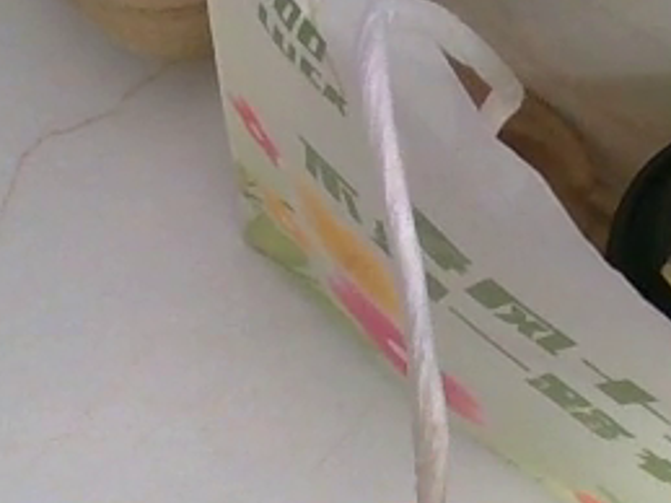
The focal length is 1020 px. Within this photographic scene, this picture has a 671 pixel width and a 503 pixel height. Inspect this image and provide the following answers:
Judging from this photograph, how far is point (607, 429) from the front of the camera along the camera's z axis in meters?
0.21

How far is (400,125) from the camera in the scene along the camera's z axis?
6.34 inches

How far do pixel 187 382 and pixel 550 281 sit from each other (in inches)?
9.53

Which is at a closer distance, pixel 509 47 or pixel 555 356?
pixel 555 356

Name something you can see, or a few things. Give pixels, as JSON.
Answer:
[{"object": "string handle", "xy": [402, 242]}]

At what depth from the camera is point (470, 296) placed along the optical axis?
0.20 m

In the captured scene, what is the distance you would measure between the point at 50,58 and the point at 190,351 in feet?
0.44

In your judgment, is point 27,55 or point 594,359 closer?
point 594,359

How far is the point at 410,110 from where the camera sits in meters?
0.15

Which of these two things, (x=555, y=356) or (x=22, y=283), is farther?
(x=22, y=283)

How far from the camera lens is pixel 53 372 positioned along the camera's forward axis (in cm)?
38.6

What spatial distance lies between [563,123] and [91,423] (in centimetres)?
20.7

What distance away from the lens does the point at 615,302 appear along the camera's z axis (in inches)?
6.18

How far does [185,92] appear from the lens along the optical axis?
1.377ft

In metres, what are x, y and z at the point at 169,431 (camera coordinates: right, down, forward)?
(-0.060, 0.065, 0.382)

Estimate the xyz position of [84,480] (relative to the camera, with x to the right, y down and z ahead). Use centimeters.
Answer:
(-8.9, 8.1, 37.6)

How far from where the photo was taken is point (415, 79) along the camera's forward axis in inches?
5.80

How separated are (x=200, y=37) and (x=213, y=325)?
0.354 ft
